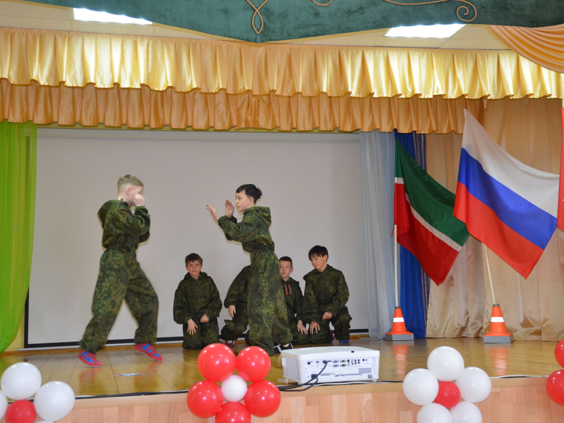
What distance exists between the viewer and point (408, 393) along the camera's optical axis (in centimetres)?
256

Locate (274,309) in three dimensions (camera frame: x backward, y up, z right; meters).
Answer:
(-3.97, -0.72, -0.06)

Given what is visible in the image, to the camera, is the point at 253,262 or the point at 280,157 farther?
the point at 280,157

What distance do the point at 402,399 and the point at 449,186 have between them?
156 inches

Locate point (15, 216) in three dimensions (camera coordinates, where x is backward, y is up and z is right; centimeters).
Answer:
(-572, -5, -280)

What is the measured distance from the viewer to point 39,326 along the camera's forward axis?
5952 mm

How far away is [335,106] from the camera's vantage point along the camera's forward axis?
5.50 metres

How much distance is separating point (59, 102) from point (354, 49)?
9.17 ft

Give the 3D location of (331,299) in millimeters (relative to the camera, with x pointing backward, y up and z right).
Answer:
(-5870, -952, 540)

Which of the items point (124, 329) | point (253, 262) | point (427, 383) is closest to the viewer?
point (427, 383)

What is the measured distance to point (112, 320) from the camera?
12.4 feet

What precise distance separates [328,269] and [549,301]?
7.31 feet

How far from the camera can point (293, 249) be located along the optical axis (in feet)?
21.7

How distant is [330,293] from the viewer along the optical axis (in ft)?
19.2

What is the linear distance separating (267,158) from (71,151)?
2293 millimetres

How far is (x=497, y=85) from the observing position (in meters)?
5.15

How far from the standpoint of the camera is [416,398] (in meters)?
2.54

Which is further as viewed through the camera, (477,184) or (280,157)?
(280,157)

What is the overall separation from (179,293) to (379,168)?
2.70m

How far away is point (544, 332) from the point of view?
519 centimetres

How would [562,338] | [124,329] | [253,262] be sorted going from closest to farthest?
1. [253,262]
2. [562,338]
3. [124,329]

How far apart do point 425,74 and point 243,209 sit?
7.58 ft

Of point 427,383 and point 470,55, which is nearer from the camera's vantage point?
point 427,383
